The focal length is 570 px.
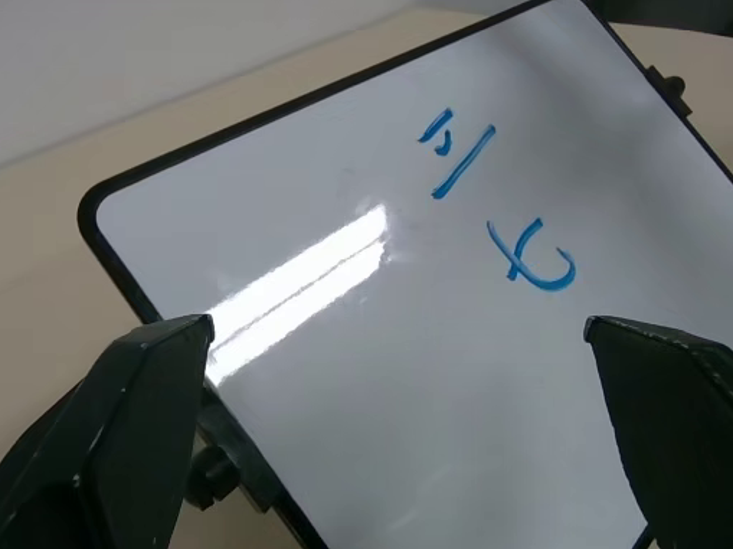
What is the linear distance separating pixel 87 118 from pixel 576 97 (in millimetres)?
385

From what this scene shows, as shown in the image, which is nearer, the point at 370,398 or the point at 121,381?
the point at 121,381

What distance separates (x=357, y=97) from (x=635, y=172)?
137mm

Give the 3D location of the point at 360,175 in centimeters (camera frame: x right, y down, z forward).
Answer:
(-0.2, -3.5, 19.9)

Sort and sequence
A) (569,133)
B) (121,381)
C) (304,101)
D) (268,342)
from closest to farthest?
(121,381)
(268,342)
(304,101)
(569,133)

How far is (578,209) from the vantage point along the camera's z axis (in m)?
0.24

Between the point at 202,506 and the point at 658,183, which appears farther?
the point at 658,183

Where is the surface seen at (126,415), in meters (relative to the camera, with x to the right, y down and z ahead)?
(-0.029, 0.017, 0.067)

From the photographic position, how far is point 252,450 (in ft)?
0.48

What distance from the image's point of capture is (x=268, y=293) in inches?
6.65

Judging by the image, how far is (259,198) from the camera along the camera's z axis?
180 mm

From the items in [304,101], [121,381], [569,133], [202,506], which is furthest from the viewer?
[569,133]

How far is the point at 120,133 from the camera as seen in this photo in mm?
503

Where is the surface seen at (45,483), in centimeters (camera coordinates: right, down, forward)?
(-3.3, 2.2, 5.7)

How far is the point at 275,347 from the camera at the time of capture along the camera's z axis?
0.536ft

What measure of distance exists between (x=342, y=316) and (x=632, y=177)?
16.3cm

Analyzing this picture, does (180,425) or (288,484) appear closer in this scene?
(180,425)

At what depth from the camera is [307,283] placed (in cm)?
17.5

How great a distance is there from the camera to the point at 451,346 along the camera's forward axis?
187mm

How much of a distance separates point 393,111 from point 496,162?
0.05 m

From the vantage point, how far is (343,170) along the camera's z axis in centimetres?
19.7

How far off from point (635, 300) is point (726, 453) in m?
0.17

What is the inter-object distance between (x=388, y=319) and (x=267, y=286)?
4.0 cm
